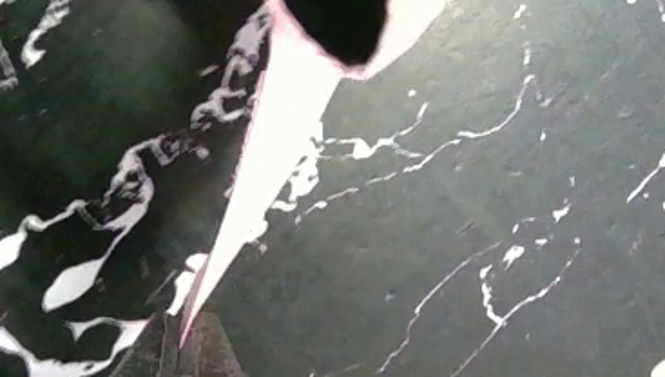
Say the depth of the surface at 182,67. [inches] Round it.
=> About 6 inches
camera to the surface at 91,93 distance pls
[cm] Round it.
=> About 14 centimetres
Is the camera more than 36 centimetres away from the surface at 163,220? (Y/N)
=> N
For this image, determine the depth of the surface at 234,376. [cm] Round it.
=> About 11 centimetres
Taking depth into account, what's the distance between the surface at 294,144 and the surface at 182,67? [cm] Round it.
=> About 3 centimetres
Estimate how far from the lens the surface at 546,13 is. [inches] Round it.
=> About 6 inches
